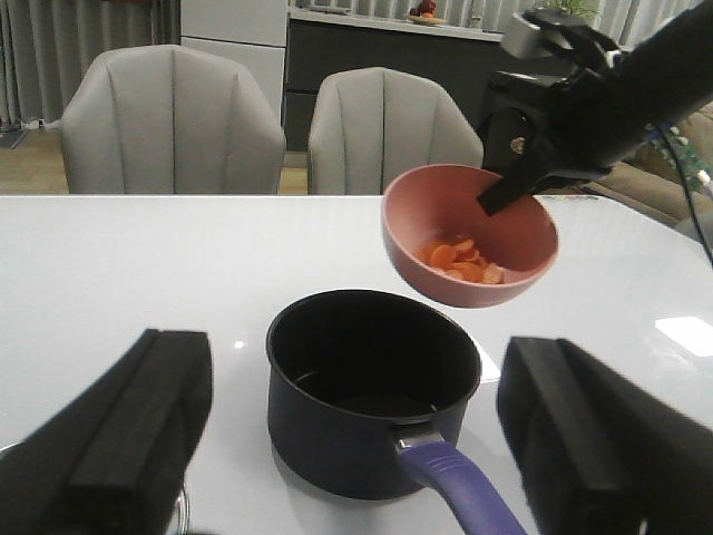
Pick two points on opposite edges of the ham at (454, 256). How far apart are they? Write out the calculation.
Actual span ~ 6.4 cm
Edge pixels: (420, 250), (500, 266)
Span in the image = sqrt((500 - 420)**2 + (266 - 250)**2) = 82 px
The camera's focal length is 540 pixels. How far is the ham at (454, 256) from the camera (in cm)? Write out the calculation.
Distance = focal length * actual span / span in the image = 540 * 6.4 / 82 = 42.1 cm
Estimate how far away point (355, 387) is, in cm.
51.3
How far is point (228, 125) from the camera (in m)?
1.32
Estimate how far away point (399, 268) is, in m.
0.39
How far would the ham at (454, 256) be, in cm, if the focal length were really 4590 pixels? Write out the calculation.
Distance = focal length * actual span / span in the image = 4590 * 6.4 / 82 = 358.2 cm
